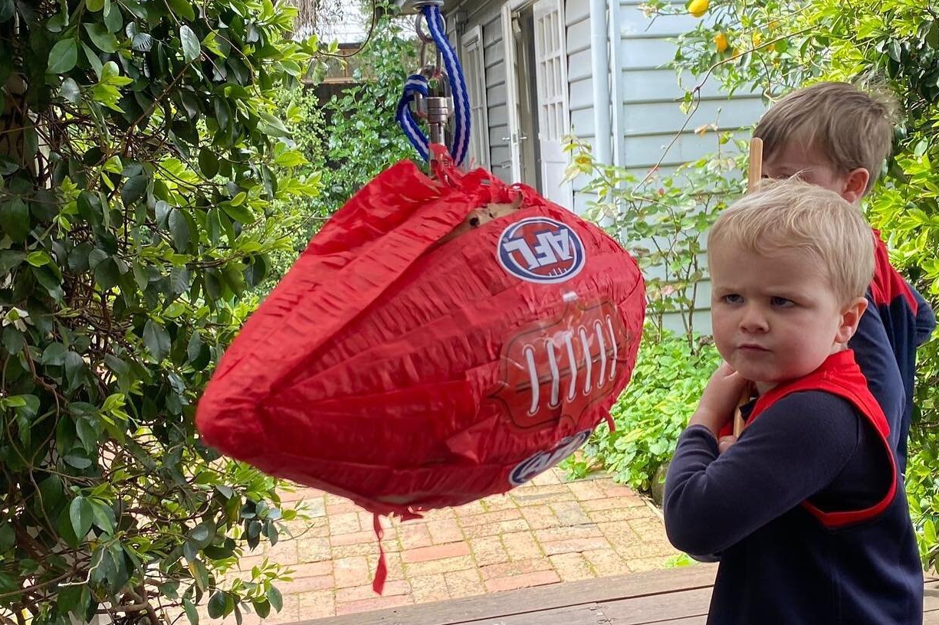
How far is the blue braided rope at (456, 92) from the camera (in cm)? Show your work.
Edges: (433, 5), (463, 162)
Actual size ≈ 15.6 cm
Apparent size = sqrt((463 - 433)^2 + (162 - 5)^2) = 160 px
Focal length ≈ 1060 px
Distance = focal length * actual size / apparent size = 1060 * 15.6 / 160 = 103.3 cm
